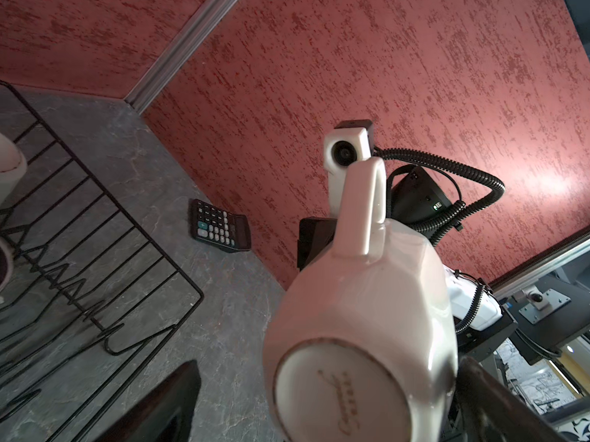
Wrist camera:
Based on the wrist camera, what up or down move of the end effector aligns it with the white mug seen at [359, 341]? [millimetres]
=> Just 23 mm up.
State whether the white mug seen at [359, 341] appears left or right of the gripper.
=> Hmm, right.
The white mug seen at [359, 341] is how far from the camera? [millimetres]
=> The camera is 78 mm from the white mug seen at [359, 341].
